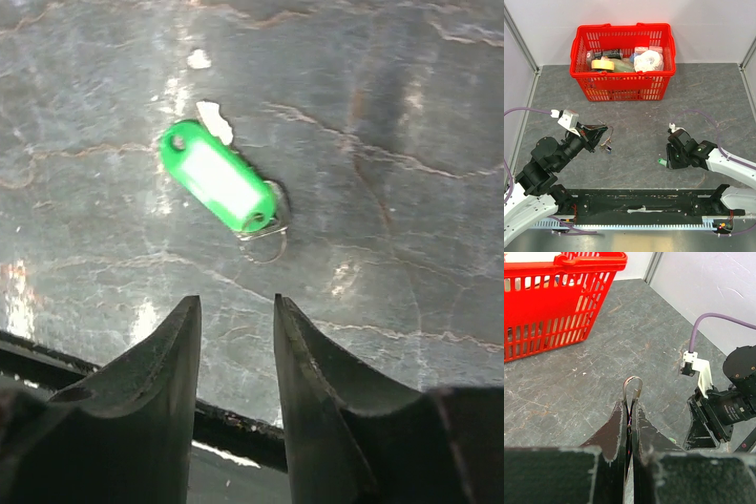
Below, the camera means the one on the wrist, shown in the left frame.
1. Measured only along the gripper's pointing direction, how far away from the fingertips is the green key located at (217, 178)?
42 mm.
